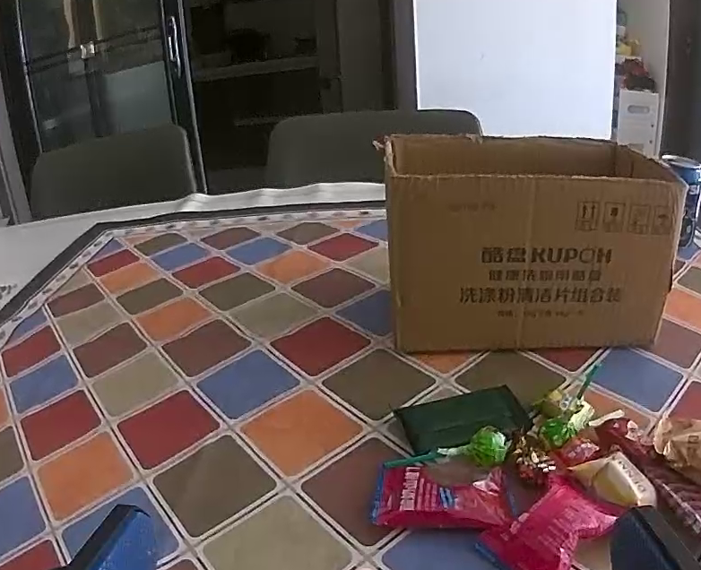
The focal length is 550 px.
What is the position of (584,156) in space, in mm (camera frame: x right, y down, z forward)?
(220, -128, 486)

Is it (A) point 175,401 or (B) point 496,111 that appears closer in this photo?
(A) point 175,401

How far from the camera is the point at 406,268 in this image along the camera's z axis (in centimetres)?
40.5

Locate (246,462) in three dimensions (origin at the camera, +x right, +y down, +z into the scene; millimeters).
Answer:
(-71, 118, 351)

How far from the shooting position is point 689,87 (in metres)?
2.948

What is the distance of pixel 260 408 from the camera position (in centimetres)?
40.3

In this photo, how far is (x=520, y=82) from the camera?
1487mm

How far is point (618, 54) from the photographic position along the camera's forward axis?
11.157 feet

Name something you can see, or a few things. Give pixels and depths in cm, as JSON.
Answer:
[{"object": "checked tablecloth", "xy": [247, 408], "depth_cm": 40.5}, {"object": "open cardboard box", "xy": [534, 251], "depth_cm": 38.9}]

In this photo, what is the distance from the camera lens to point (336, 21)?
5.450ft

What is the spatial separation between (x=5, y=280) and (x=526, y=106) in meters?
1.401

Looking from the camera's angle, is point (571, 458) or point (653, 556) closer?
point (653, 556)

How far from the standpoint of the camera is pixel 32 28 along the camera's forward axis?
160.9 centimetres

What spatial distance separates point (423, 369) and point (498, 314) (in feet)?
0.243

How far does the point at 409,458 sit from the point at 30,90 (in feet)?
6.618

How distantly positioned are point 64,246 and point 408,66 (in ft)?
3.550

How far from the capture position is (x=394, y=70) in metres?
1.512
